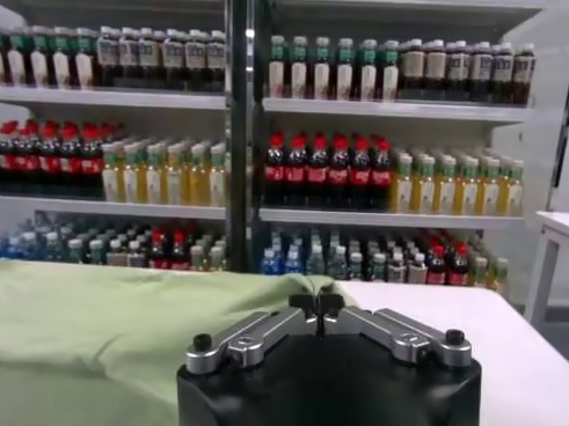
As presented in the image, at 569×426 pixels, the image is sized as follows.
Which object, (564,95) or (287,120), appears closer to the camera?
(564,95)

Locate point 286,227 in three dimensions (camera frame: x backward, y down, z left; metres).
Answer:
(-1.528, 0.057, -0.011)

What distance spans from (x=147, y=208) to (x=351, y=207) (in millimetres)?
682

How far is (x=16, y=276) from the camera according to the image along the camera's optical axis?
21.83 inches

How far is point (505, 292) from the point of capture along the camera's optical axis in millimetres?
1253

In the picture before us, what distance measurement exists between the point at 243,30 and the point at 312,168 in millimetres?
460

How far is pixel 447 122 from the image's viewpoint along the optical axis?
1514 millimetres

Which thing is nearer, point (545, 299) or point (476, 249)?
point (545, 299)

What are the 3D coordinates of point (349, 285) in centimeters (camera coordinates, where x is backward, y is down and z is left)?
(-55.2, 10.5, -9.4)

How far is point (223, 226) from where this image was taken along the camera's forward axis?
1.530 meters

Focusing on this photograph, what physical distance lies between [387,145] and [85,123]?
1.174 m

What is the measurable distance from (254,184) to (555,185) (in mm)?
929

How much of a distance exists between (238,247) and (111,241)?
533 mm

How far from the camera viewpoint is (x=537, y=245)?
1.224 metres

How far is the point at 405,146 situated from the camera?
1.527 metres

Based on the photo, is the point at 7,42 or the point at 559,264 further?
the point at 559,264

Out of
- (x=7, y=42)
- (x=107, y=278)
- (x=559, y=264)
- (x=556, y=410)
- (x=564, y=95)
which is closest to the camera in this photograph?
(x=556, y=410)

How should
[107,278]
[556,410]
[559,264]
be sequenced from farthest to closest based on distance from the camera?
[559,264] > [107,278] > [556,410]

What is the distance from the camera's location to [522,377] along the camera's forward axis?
356mm

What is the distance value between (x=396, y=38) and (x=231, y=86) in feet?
2.387

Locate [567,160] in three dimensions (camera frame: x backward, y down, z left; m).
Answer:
(-1.756, -0.253, -1.355)

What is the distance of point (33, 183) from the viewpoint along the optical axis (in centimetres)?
137.0

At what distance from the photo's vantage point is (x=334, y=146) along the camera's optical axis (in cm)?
128.3
